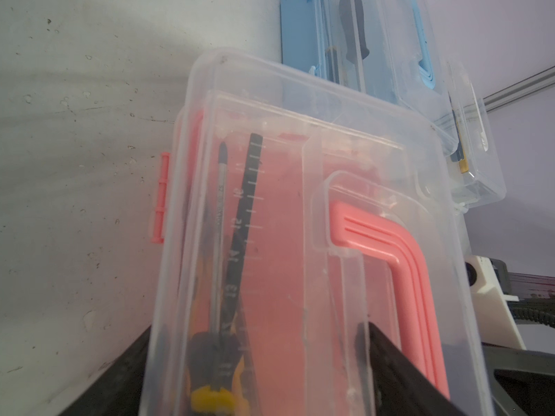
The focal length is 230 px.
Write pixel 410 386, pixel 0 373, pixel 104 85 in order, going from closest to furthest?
pixel 410 386 → pixel 0 373 → pixel 104 85

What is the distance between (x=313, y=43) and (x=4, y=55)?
247mm

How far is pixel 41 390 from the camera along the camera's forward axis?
12.3 cm

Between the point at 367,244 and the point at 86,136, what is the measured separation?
0.623ft

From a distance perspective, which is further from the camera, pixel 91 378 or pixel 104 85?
pixel 104 85

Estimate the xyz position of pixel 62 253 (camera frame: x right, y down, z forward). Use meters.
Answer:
(-0.134, 0.027, 0.137)

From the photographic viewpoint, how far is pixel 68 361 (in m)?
0.131

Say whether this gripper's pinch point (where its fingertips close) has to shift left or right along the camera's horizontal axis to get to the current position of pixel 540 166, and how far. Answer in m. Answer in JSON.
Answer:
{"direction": "right", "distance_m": 0.645}

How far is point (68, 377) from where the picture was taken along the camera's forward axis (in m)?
0.130

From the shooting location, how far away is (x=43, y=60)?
0.147m

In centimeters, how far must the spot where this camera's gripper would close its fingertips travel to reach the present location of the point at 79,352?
12.5

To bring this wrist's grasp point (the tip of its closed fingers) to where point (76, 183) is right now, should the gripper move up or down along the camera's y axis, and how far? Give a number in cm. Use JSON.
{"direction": "up", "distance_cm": 6.5}

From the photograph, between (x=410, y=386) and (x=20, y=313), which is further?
(x=20, y=313)

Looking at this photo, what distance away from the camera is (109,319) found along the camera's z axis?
0.146 m

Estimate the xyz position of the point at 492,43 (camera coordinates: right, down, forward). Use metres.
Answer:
(0.483, -0.347, 0.551)

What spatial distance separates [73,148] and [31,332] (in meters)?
0.107

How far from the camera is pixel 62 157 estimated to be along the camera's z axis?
5.70 inches

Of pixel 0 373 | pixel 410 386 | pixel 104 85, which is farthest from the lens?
pixel 104 85

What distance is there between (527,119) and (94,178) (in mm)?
918

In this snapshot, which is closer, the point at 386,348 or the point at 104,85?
the point at 386,348

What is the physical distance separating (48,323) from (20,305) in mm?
17

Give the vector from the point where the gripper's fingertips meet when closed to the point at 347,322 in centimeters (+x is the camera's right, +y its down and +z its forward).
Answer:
(3.4, -0.5, 0.3)

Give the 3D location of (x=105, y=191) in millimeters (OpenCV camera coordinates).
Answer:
(-121, -11, 156)

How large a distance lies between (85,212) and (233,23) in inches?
9.32

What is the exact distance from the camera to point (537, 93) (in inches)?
24.43

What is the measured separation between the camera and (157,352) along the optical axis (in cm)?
7.4

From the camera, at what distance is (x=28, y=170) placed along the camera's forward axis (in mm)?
134
